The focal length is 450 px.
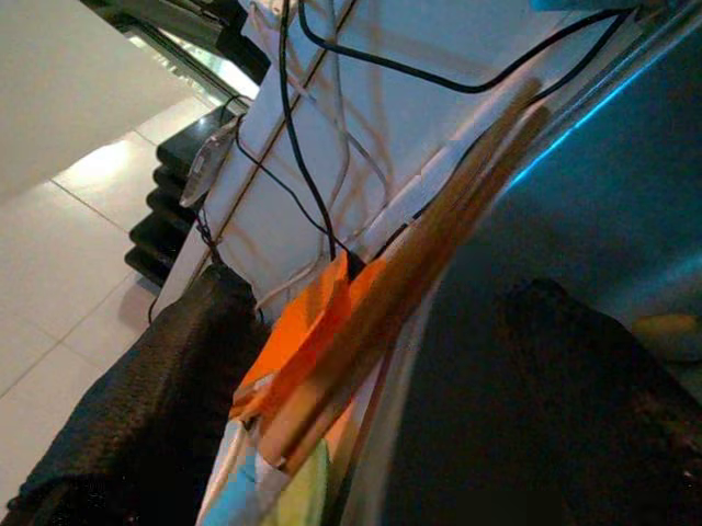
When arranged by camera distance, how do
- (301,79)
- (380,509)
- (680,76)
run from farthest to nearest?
(301,79) > (680,76) > (380,509)

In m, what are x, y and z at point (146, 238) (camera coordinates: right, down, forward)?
(-0.403, -0.030, 0.847)

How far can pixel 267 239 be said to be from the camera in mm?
670

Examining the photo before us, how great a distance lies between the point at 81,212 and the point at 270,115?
2.329ft

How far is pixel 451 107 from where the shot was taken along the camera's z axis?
465 mm

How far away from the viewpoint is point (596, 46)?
1.209 feet

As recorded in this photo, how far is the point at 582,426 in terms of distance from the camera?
68 millimetres

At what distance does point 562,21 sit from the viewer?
0.382 m

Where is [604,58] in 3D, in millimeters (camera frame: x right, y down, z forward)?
(211, -163, 360)

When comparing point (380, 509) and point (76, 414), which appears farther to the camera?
point (380, 509)

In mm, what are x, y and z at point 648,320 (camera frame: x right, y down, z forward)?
(260, 59, 377)

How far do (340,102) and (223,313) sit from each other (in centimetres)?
44.6

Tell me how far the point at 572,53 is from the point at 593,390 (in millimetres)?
402

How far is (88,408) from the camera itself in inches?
2.40

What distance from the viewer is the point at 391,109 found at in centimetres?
48.9

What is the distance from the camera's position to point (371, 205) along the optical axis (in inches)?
22.80

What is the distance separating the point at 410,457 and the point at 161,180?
0.641m

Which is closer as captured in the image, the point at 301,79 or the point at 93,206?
the point at 301,79

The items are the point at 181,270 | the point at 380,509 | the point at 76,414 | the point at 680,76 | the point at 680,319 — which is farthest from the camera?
the point at 181,270

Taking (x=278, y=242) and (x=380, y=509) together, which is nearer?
(x=380, y=509)

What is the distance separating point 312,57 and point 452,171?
196 millimetres

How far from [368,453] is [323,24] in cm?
39.4

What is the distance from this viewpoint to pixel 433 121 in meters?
0.482
